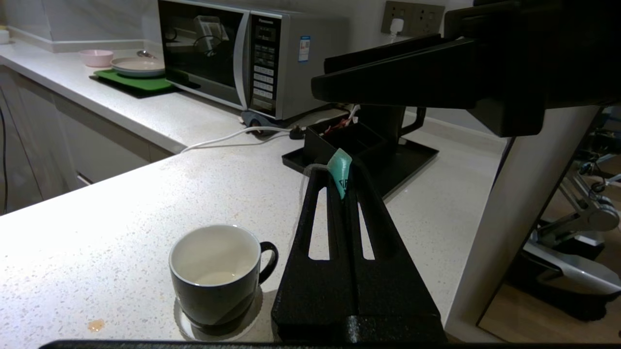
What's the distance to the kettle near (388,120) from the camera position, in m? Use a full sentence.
From where the picture was taken, the kettle near (388,120) is about 0.767 meters away.

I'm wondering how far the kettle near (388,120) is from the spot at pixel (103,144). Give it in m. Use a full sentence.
The distance separating the spot at pixel (103,144) and the kettle near (388,120) is roughly 0.924 meters.

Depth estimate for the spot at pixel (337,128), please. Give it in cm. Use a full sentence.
The distance between the lens and the spot at pixel (337,128) is 69.5 centimeters.

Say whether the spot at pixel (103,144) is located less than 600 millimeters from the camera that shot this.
No

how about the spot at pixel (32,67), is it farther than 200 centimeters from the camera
No

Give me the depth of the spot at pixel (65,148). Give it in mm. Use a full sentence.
Seen from the camera, the spot at pixel (65,148) lies at a depth of 1270 millimeters.

